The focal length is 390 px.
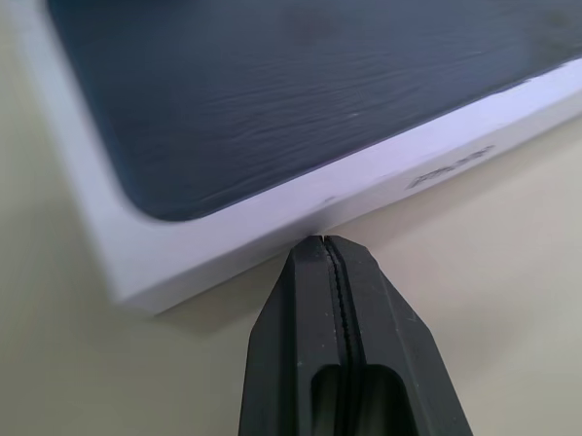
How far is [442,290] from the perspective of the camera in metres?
0.11

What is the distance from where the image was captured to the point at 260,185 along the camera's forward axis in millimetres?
85

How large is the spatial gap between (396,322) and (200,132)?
5.9cm

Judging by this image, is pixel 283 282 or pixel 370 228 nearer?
pixel 283 282

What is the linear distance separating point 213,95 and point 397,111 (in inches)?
1.81

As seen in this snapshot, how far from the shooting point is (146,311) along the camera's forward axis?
84 mm

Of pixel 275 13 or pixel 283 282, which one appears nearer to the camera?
pixel 283 282

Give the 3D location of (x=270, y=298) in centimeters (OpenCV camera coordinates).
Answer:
(-0.4, 1.6, 7.8)

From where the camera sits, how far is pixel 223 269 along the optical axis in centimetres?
8.5

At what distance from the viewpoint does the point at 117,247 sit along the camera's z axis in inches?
2.97

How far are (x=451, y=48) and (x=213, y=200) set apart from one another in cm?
8.1

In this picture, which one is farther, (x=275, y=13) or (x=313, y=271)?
(x=275, y=13)

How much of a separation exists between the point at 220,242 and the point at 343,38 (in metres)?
0.07

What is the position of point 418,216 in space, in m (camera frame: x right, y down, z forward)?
(0.038, 0.000, 0.116)

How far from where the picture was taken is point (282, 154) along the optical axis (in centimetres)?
8.9

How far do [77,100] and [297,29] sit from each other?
0.06 meters

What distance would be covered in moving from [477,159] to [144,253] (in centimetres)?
9.5

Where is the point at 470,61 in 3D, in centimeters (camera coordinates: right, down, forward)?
(5.1, -4.4, 10.8)

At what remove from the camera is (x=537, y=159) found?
132mm

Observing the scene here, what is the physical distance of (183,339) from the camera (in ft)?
0.31

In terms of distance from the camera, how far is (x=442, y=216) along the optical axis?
0.12m
